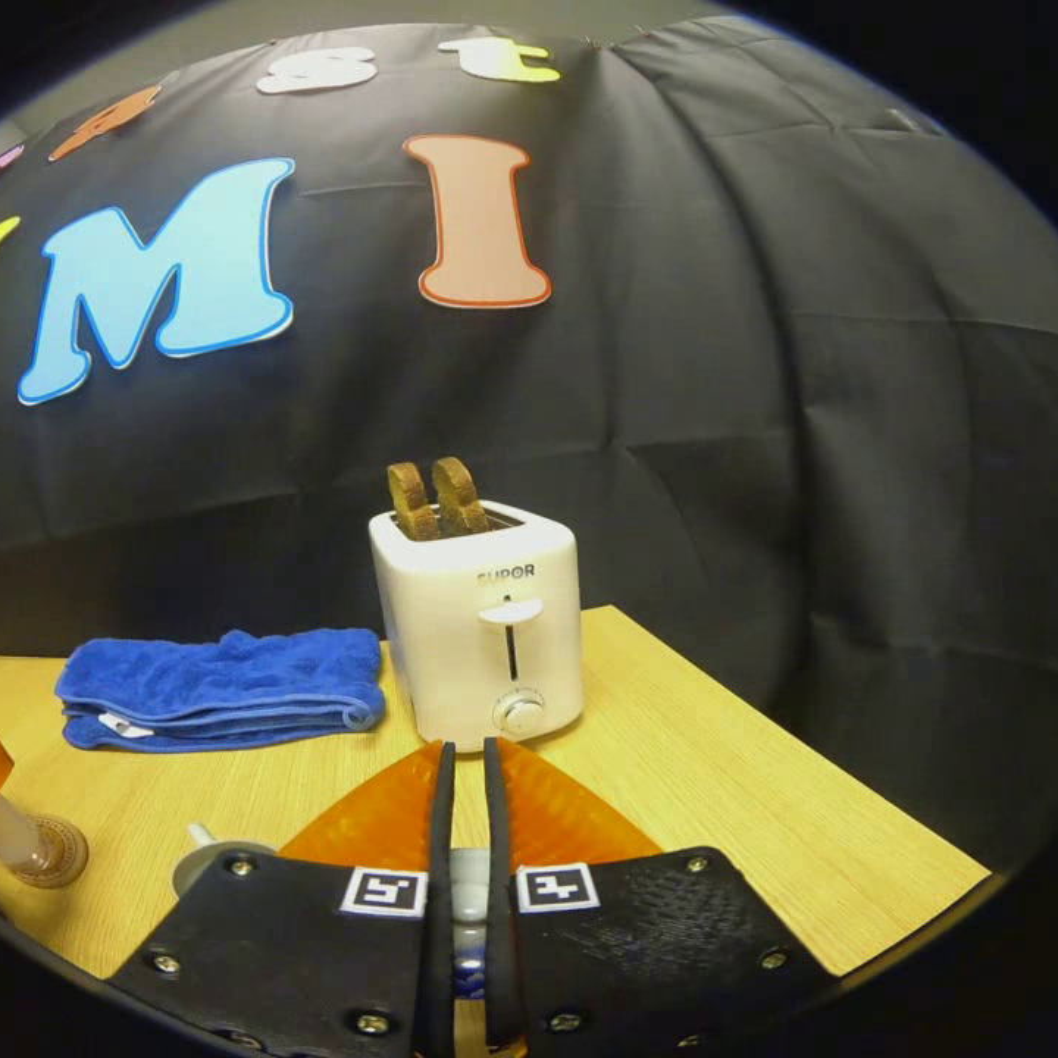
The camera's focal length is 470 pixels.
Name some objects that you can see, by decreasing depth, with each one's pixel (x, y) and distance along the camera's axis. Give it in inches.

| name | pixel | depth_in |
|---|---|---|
| blue towel | [241, 689] | 14.3 |
| toast slice | [460, 509] | 14.2 |
| toast slice | [415, 516] | 13.7 |
| white toaster | [482, 631] | 11.0 |

